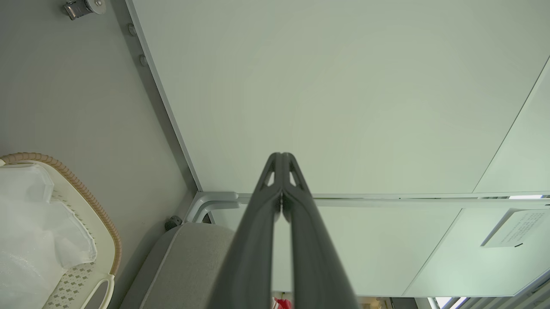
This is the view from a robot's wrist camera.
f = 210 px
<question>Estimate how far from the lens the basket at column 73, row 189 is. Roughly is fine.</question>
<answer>33 cm</answer>
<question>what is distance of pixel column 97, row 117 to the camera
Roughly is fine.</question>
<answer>52 cm</answer>
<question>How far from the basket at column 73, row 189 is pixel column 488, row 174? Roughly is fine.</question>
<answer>119 cm</answer>
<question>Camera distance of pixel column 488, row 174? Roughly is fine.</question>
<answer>74 cm</answer>
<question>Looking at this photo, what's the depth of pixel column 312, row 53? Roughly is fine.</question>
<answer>57 cm</answer>
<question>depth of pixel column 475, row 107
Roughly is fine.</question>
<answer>60 cm</answer>
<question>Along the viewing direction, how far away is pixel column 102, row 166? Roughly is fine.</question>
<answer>53 cm</answer>
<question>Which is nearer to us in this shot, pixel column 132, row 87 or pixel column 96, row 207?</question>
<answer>Pixel column 96, row 207</answer>
